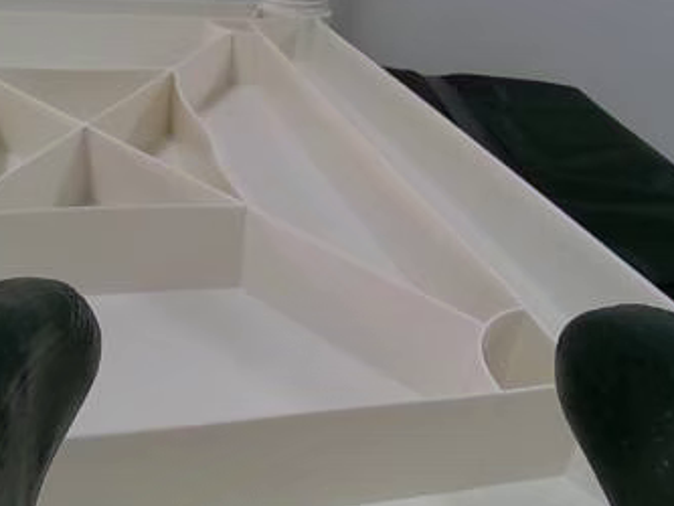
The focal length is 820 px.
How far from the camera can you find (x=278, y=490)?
0.179 meters

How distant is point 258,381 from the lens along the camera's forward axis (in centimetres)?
23.4

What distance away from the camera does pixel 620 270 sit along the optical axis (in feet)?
0.812

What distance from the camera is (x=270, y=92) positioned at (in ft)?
1.598

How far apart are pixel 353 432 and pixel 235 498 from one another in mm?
29

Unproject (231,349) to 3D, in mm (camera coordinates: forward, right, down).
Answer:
(248, -32, 29)

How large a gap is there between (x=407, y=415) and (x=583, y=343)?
9.1 centimetres

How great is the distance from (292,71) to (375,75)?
6.0 cm

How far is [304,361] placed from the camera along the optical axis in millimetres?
247

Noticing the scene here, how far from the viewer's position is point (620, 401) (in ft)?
0.295

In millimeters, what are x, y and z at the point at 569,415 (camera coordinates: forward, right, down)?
(101, 28, 20)

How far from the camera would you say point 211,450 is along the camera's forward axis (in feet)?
0.550

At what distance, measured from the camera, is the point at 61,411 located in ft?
0.288

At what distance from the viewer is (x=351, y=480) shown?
0.186 m

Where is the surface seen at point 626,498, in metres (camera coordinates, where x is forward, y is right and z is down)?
(0.089, 0.030, 0.026)

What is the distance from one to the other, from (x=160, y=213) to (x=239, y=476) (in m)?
0.112
